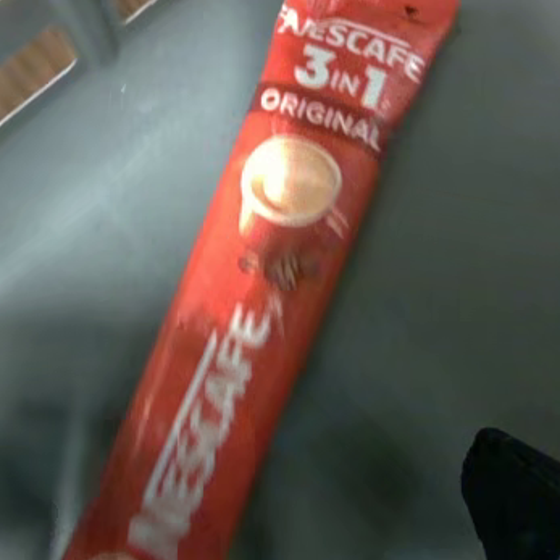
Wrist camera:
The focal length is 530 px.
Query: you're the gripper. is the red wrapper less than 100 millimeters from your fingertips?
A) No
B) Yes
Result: B
